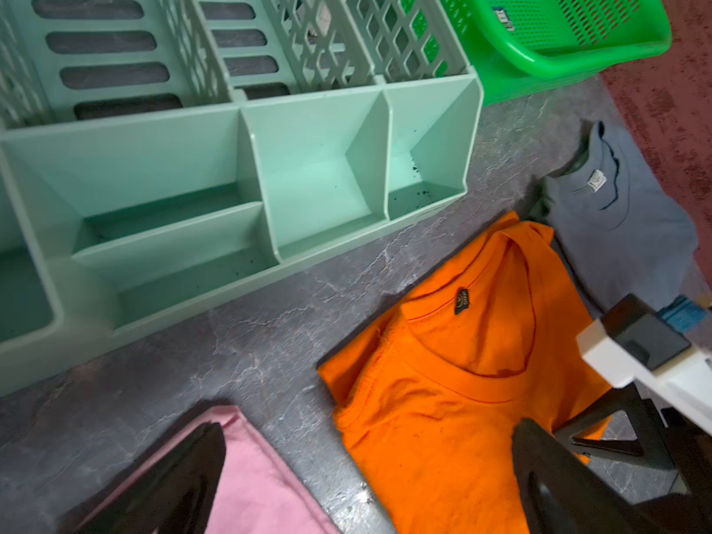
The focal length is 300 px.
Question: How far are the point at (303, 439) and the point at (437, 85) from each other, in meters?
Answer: 0.229

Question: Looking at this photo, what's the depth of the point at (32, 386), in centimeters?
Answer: 15.6

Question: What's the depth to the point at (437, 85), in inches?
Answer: 7.4

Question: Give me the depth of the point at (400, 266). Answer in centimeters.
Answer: 25.3

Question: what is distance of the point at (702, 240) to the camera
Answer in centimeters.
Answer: 48.8

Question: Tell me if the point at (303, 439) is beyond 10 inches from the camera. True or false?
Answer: False

